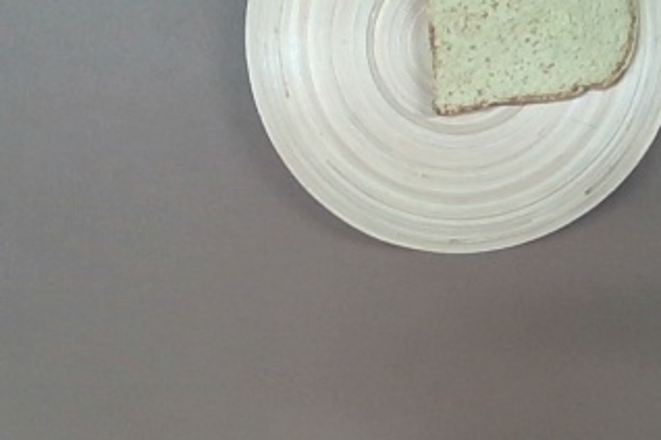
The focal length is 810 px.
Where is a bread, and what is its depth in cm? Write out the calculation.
Pixel: (533, 15)
Edges: (429, 32), (636, 10)
Span in pixels = √((636 - 429)² + (32 - 10)²) = 208 px
Real span ≈ 14.1 cm
Depth = focal length · real span / span in pixels = 810 · 14.1 / 208 = 54.9 cm
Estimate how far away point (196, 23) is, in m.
0.606
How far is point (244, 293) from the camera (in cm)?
64.7
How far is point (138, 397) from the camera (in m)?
0.669
